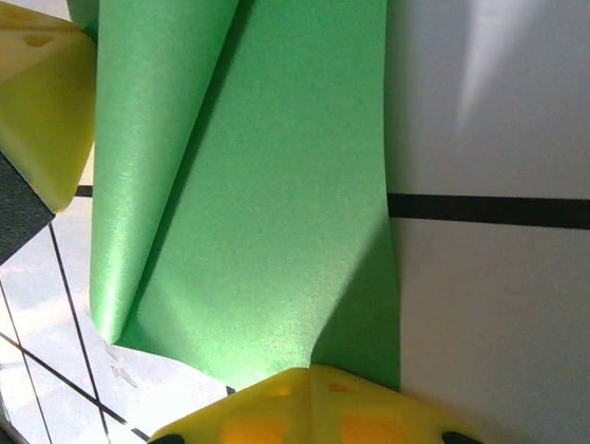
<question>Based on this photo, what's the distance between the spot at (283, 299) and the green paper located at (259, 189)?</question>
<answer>2.5 cm</answer>
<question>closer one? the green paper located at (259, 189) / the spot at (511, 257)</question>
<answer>the spot at (511, 257)</answer>
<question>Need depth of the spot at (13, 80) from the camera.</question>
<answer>7.9 cm</answer>
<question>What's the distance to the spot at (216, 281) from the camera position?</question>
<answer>10.4 cm</answer>
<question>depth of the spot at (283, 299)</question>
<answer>9.1 cm</answer>
